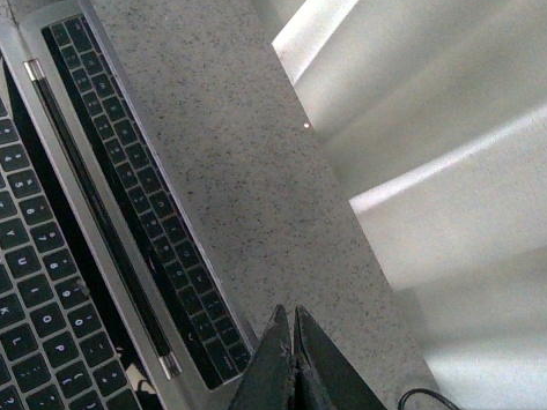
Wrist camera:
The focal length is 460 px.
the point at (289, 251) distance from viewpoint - 37.4 cm.
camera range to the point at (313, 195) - 40.8 cm.
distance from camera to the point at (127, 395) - 26.3 cm.
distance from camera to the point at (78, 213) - 28.6 cm.
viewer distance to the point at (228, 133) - 38.2 cm.
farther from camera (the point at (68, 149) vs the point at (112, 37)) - The point at (112, 37).
